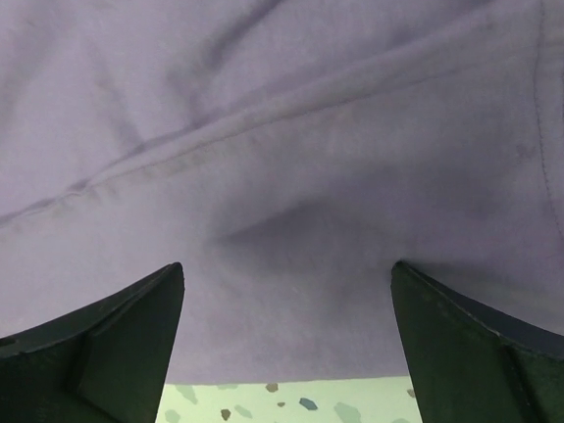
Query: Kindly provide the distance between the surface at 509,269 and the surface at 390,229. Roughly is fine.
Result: about 4 centimetres
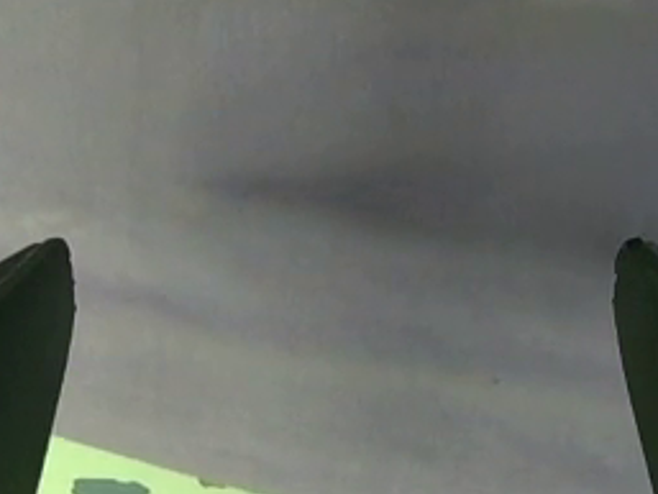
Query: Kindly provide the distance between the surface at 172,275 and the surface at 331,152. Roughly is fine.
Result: about 4 centimetres
